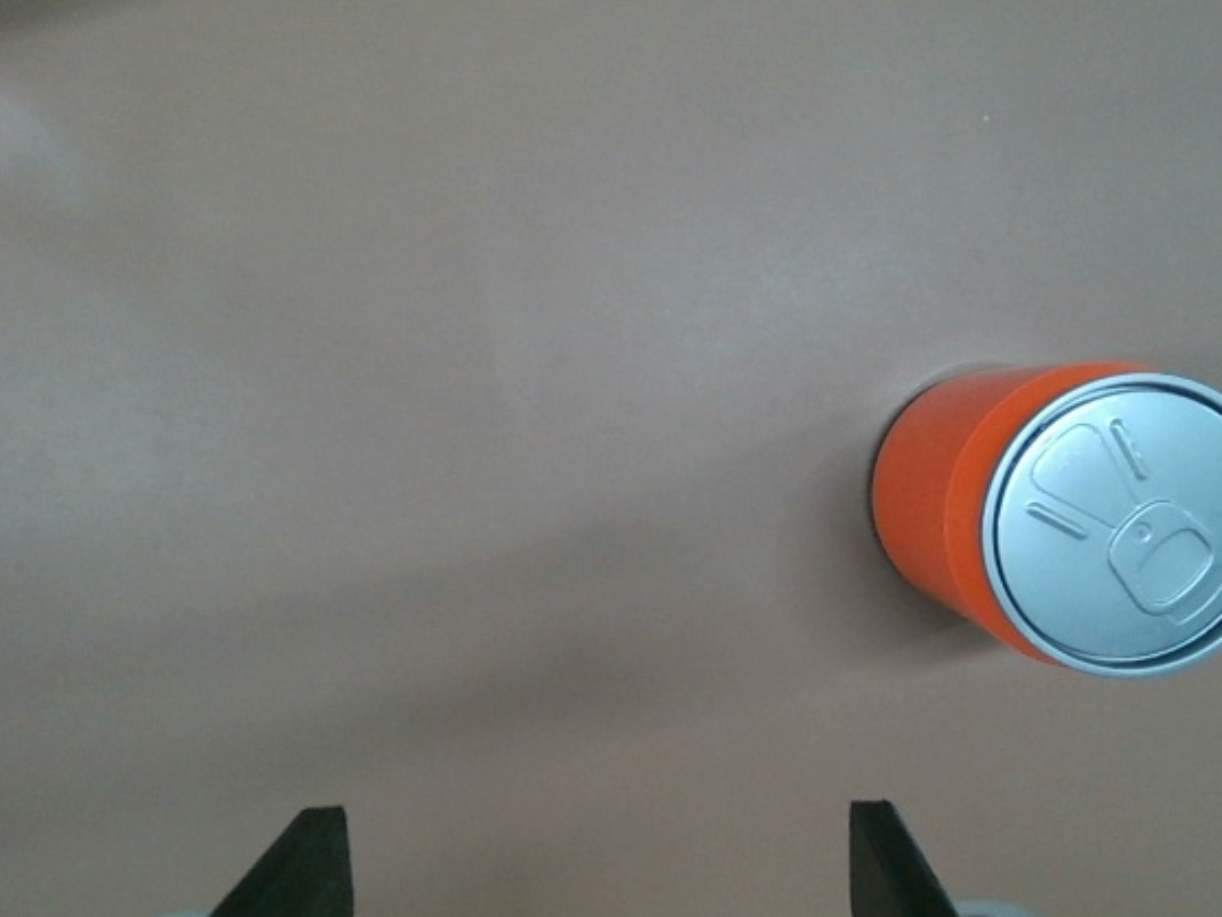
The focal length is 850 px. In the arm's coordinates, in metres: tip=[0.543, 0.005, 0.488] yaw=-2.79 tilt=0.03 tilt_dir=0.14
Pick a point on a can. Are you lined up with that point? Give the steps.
Can: at (1093, 512)
Where the gripper would land: (653, 513)
Error right in the picture ≈ 0.238 m
Error up in the picture ≈ 0.022 m
Picture right, in the arm's axes = (cos(yaw), sin(yaw)) = (cos(-2.79), sin(-2.79)) = (-0.939, -0.344)
Picture up, in the arm's axes = (-sin(yaw), cos(yaw)) = (0.344, -0.939)
Move = error right × picture right + error up × picture up = 0.238 × (-0.939, -0.344) + 0.022 × (0.344, -0.939) = (-0.216, -0.103) m
Goal = tip + move = (0.543, 0.005) + (-0.216, -0.103) = (0.327, -0.098) m
Distance to move = √((-0.216)² + (-0.103)²) = 0.239 m
Lined up (within 0.02 m)? 0.239 ≥ 0.02, so no
